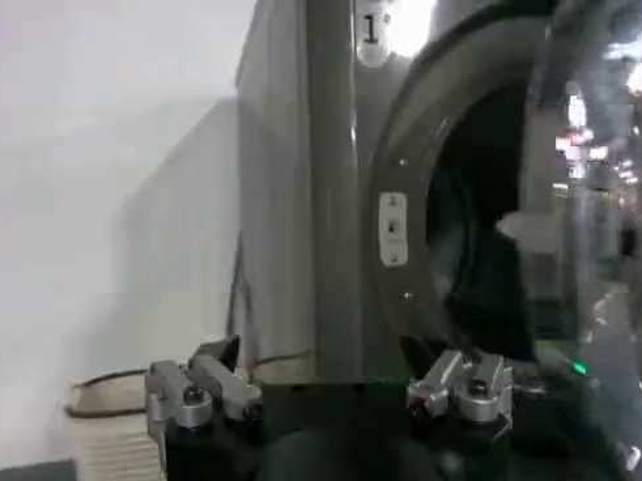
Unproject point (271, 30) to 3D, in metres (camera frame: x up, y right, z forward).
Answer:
(0.322, -0.077, 0.663)

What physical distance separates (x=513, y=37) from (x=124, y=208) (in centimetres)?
88.4

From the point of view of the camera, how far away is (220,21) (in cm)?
114.4

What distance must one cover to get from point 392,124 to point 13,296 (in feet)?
3.016

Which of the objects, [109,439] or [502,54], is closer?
[502,54]

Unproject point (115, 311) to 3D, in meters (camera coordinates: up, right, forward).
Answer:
(-0.170, -0.490, 1.007)

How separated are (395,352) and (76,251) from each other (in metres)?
0.829

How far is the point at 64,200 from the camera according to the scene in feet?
3.214

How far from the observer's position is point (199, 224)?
109.3 centimetres

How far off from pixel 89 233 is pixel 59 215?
76 millimetres

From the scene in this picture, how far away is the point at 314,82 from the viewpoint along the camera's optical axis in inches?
19.13

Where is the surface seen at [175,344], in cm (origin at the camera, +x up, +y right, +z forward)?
(-25.8, -36.1, 105.5)

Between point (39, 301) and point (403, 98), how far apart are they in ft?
2.987

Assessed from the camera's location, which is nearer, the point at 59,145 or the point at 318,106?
the point at 318,106

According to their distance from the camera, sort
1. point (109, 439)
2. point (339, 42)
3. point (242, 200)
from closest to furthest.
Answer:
point (339, 42)
point (109, 439)
point (242, 200)

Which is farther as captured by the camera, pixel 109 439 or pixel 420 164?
pixel 109 439

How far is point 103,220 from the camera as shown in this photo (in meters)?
1.009

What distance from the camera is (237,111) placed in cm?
114.2

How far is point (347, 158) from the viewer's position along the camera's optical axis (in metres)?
0.479

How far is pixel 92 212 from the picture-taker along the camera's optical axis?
3.283 ft

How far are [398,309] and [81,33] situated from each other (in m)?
1.029

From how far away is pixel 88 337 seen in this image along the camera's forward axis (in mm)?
981

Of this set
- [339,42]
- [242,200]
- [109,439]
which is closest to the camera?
[339,42]
